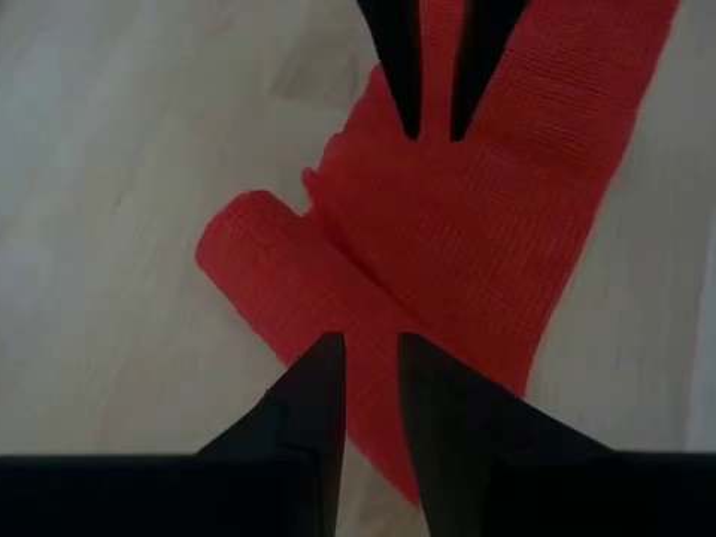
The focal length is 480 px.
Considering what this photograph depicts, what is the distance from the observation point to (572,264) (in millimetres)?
164

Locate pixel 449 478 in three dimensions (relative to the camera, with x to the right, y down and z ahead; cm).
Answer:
(1.4, 3.2, 7.4)

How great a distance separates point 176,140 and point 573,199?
0.15m

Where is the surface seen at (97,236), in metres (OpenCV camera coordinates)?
(-0.103, -0.013, 0.184)

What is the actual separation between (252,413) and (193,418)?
0.334ft

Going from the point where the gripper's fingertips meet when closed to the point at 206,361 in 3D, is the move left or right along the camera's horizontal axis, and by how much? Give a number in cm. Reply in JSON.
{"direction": "left", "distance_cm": 5.5}

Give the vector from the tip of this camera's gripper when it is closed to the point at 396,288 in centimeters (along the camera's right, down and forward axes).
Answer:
(0.9, -1.4, 4.9)

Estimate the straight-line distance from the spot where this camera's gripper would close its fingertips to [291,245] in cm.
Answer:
5.6

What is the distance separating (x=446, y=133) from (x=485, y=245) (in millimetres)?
46

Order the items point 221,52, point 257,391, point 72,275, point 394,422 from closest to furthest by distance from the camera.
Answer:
point 394,422 → point 257,391 → point 72,275 → point 221,52

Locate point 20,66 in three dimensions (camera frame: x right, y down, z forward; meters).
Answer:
(-0.162, -0.097, 0.221)

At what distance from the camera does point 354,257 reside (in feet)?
0.54

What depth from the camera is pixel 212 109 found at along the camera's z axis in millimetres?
201

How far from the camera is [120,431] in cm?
15.6

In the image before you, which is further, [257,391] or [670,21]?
[670,21]

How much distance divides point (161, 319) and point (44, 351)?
1.81 inches

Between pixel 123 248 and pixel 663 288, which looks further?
pixel 123 248

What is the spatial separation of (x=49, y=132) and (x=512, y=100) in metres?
0.20

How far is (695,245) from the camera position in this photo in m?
0.16

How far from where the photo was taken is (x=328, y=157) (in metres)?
0.18

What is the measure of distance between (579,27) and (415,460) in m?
0.19

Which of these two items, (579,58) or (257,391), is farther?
(579,58)

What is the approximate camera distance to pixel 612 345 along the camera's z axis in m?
0.15

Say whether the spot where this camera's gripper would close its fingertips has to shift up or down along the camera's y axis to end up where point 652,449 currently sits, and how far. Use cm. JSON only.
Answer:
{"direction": "down", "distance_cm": 3.2}

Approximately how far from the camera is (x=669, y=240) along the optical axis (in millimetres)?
165

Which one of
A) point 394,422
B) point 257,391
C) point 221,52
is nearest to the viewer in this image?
point 394,422

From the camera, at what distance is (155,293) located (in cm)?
17.3
